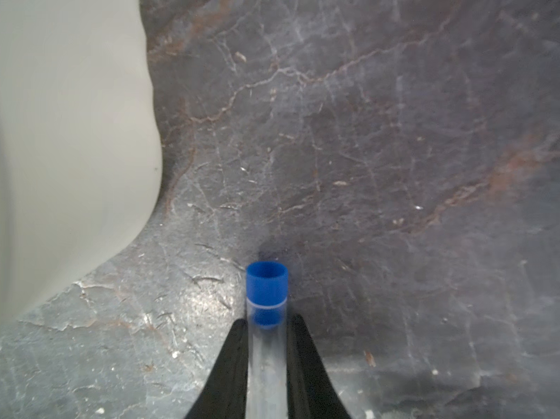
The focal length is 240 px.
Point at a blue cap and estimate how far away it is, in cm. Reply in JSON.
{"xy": [267, 273], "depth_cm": 9.4}
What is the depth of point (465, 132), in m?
0.08
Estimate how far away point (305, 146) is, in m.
0.09
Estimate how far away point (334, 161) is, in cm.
8.7
